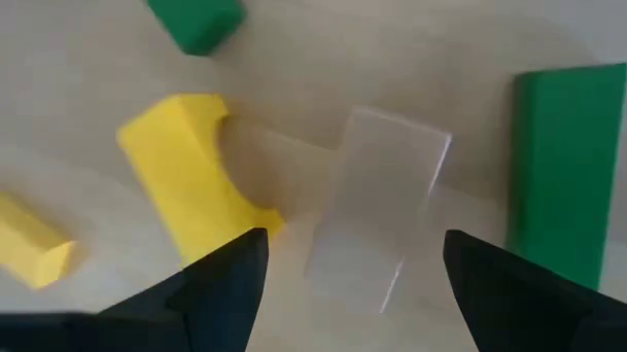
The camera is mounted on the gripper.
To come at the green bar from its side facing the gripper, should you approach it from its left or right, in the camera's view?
left
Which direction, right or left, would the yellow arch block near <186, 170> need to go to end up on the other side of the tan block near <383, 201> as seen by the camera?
right
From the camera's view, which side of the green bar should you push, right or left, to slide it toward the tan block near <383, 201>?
right
